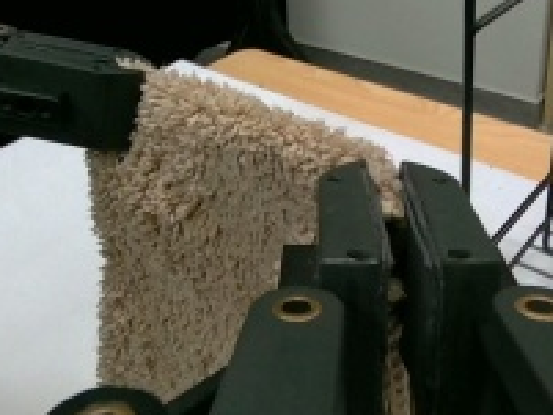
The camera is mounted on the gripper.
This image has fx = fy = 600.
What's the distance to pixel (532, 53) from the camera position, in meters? Its depth is about 1.476 m.
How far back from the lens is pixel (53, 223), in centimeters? Roughly 49.2 cm from the viewpoint.
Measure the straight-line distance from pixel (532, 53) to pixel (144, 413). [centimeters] 162.6 cm or so.
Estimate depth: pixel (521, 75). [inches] Somewhere near 60.3 in.
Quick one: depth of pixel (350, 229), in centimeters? Depth: 8.5 cm.
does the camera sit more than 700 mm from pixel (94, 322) no
